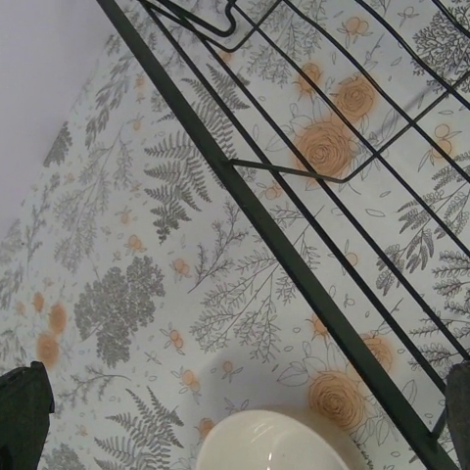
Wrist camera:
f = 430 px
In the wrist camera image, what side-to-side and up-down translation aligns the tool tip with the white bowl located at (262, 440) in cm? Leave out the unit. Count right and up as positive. +1.4, -17.9
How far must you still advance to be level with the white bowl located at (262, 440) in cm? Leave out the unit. 13.1
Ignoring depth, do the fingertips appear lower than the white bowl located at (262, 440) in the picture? no
